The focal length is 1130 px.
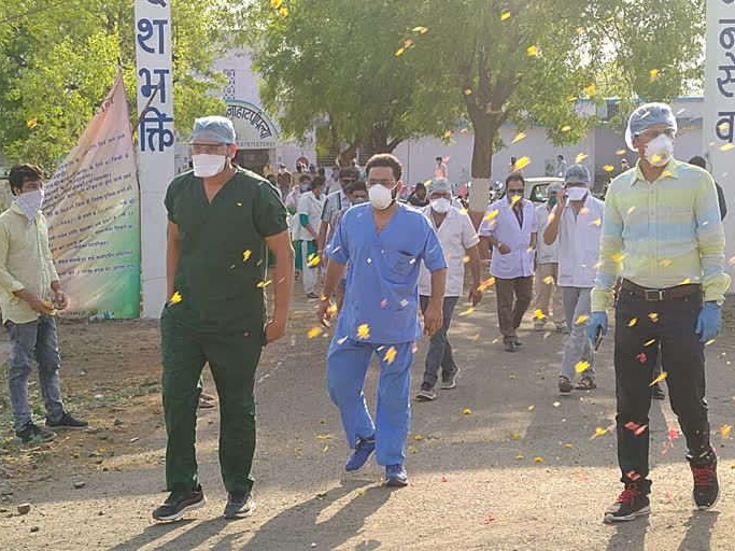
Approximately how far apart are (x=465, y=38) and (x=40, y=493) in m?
13.2

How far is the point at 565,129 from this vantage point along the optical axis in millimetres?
24092

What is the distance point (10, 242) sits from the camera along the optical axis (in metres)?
8.24

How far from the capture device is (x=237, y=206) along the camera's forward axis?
608cm

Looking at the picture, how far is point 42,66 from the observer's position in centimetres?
2589

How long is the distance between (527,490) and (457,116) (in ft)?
59.7

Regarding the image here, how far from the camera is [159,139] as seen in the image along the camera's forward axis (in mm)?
14462

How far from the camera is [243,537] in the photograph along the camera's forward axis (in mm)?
5774

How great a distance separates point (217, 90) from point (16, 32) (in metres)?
22.0

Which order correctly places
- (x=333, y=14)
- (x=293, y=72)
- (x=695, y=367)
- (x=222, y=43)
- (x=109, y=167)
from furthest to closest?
(x=222, y=43) > (x=293, y=72) > (x=333, y=14) > (x=109, y=167) > (x=695, y=367)

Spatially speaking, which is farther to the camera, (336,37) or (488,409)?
(336,37)

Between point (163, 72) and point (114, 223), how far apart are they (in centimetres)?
200

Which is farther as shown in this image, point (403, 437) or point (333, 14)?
point (333, 14)

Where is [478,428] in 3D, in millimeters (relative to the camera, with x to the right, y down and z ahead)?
(836, 1156, 8538)

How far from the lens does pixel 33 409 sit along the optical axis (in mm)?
9659

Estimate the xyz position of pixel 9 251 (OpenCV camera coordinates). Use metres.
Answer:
(-2.60, -0.18, 8.24)

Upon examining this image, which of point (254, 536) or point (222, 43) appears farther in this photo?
point (222, 43)

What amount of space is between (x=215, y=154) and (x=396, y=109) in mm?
21428

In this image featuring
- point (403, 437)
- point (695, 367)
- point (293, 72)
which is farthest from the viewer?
point (293, 72)

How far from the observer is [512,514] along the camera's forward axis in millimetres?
5937

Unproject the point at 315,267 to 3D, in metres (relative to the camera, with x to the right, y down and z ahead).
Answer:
(-0.82, -0.13, 18.10)

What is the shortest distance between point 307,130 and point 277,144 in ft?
9.08

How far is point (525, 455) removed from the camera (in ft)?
24.8
